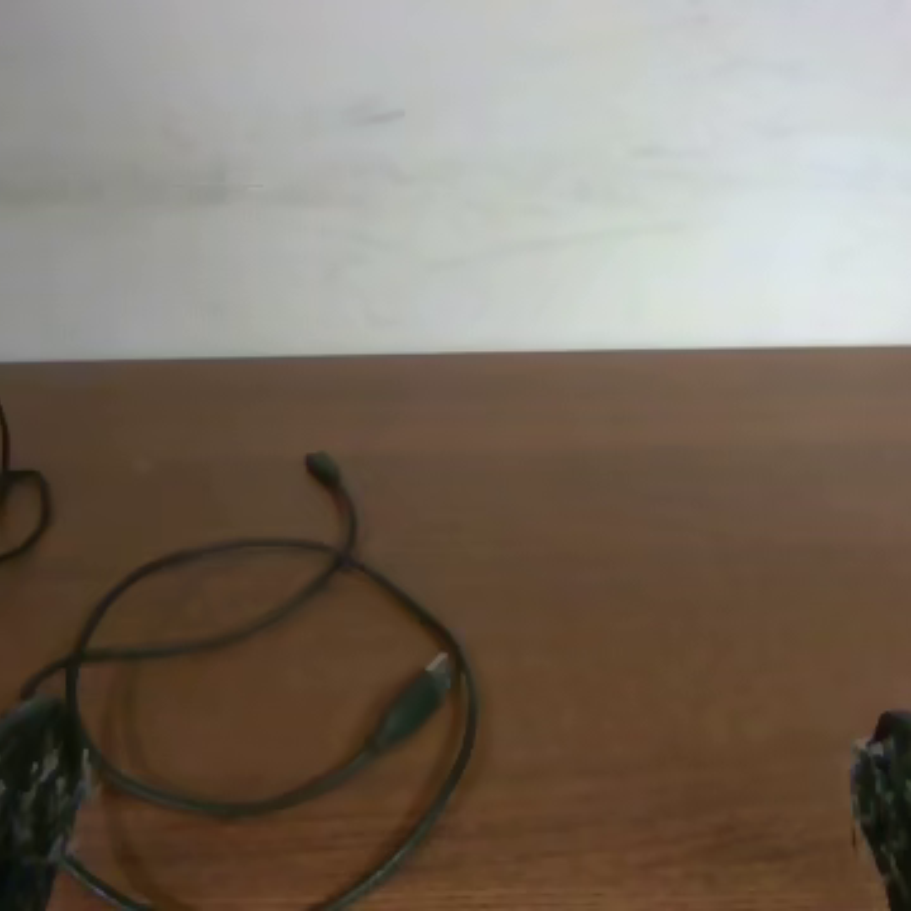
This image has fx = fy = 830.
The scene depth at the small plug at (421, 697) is 32.5 centimetres.
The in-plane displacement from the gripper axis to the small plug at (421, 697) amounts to 2.6 centimetres to the left and 15.6 centimetres down.
